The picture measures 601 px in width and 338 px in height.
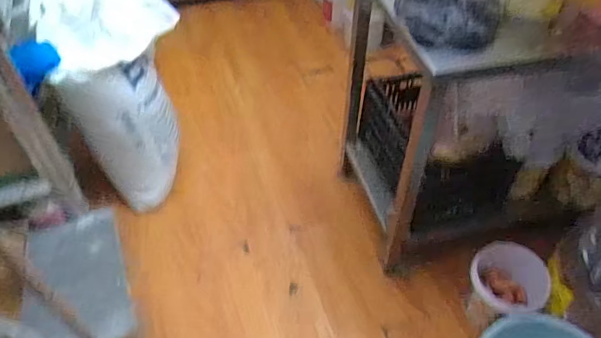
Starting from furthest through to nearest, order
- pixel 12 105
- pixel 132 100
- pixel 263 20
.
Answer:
pixel 263 20 → pixel 132 100 → pixel 12 105

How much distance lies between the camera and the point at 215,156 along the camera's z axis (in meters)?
1.96

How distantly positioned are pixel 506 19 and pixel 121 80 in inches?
40.97

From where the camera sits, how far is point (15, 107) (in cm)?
126.6

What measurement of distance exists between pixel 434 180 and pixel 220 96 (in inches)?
46.53

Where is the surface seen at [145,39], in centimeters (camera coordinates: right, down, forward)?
(-47.0, -39.2, 152.2)

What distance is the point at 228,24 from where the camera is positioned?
102.11 inches

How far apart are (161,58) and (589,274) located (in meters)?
2.00

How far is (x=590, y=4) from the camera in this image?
998mm

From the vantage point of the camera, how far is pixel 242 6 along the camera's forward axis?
8.910 ft

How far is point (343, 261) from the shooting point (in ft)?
5.19

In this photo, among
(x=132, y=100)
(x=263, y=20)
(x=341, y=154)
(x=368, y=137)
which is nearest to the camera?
(x=132, y=100)

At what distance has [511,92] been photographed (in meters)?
1.25

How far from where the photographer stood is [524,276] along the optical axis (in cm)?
136.8

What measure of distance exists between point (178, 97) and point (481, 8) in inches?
61.85

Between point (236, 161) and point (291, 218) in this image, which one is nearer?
point (291, 218)

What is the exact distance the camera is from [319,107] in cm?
210.3

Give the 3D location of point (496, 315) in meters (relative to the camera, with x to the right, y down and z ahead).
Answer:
(0.524, 0.393, 1.302)

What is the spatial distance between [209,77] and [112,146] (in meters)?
0.85

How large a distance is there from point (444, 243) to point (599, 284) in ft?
1.31

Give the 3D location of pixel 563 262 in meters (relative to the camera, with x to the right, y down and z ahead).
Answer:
(0.693, 0.247, 1.283)

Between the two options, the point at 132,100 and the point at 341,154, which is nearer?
the point at 132,100

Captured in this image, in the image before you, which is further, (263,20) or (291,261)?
(263,20)
